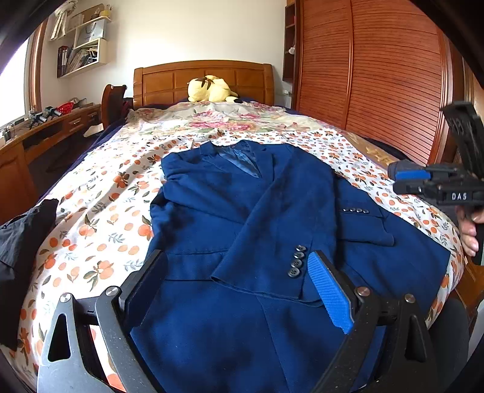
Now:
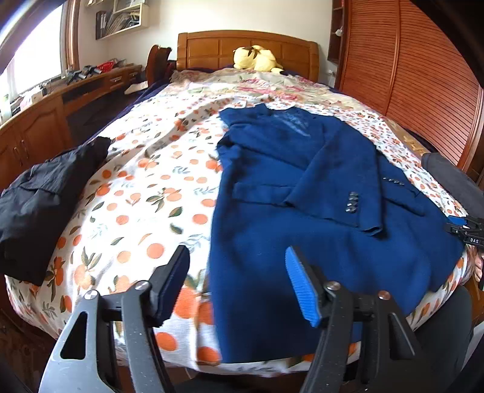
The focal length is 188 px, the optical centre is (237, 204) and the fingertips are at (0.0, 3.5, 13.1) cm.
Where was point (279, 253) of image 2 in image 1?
[197, 345]
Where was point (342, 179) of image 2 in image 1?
[289, 229]
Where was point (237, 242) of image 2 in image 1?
[156, 332]
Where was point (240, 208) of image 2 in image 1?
[163, 289]
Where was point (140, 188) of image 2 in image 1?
[79, 262]
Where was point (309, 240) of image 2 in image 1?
[236, 324]
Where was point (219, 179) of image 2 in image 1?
[147, 250]
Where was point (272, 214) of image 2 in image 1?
[197, 294]
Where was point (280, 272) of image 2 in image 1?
[198, 365]
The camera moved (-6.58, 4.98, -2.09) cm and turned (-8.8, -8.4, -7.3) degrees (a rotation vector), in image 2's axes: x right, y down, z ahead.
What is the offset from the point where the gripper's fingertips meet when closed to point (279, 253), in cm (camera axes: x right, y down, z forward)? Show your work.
Same point in image 1: (197, 345)
Lens distortion: too large to triangulate
Estimated depth ≈ 16.5 cm
Right of the camera ≈ 3.8 cm
Down from the camera ≈ 4.5 cm
Offset = (right, down, depth) − fingertips = (3.8, 4.5, 16.5) − (0.0, 3.5, 13.1) = (3.8, 1.0, 3.4) cm
If I closed now, would that point be between the fingertips? no
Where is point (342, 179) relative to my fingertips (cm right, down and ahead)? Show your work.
Same point in image 1: (289, 229)
Lens distortion: too large to triangulate
Estimated depth ≈ 28.8 cm
Right of the camera ≈ 18.5 cm
Down from the camera ≈ -4.5 cm
Offset = (right, down, depth) − fingertips = (18.5, -4.5, 28.8) − (0.0, 3.5, 13.1) = (18.5, -8.0, 15.7) cm
If I closed now, would that point be between the fingertips? no
